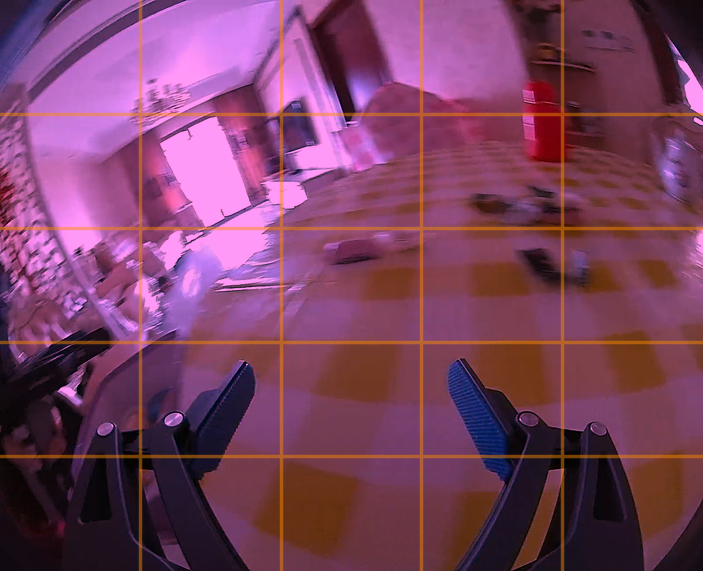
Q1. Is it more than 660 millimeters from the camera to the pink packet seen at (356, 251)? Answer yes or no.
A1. no

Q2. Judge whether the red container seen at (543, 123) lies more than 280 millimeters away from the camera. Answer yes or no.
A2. yes

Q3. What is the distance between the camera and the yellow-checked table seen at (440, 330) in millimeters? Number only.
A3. 219

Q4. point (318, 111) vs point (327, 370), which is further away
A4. point (318, 111)

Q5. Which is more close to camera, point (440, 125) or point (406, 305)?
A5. point (406, 305)

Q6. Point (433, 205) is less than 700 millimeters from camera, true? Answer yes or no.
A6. yes

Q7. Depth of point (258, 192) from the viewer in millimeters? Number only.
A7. 4716

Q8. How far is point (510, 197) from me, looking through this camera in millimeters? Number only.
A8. 395

